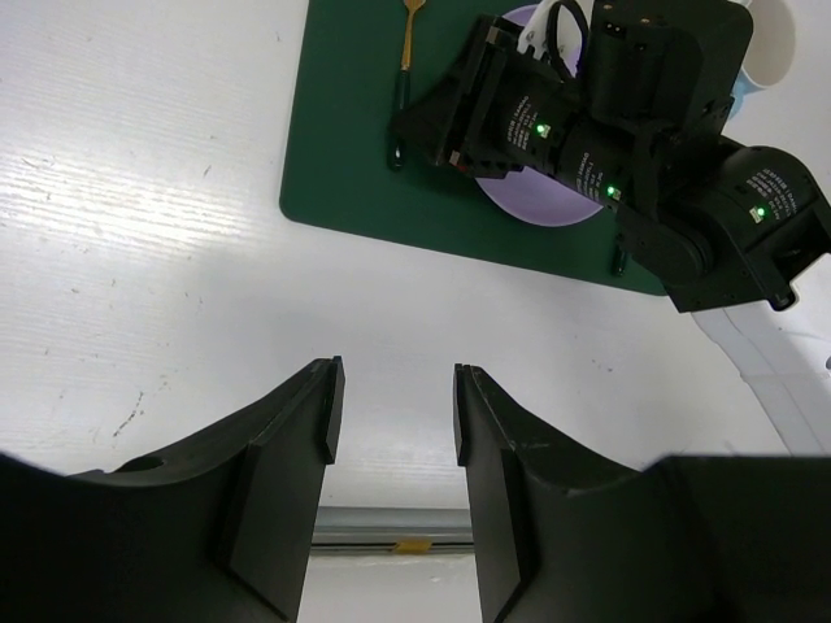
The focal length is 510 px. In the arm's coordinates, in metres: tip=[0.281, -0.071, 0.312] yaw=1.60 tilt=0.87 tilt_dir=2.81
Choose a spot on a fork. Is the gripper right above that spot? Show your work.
Fork: pixel (404, 78)
Where the gripper would land: (270, 307)
Gap right in the picture ≈ 0.113 m
Gap up in the picture ≈ 0.197 m
Picture right, in the arm's axes = (cos(yaw), sin(yaw)) = (cos(1.60), sin(1.60)) = (-0.029, 1.000)
Picture up, in the arm's axes = (-sin(yaw), cos(yaw)) = (-1.000, -0.029)
Move = gap right · picture right + gap up · picture up = 0.113 · (-0.029, 1.000) + 0.197 · (-1.000, -0.029) = (-0.200, 0.107) m
New position = tip + move = (0.281, -0.071) + (-0.200, 0.107) = (0.081, 0.036) m
Length of the move = √((-0.200)² + 0.107²) = 0.227 m
Lined up (within 0.02 m)? 0.227 ≥ 0.02, so no
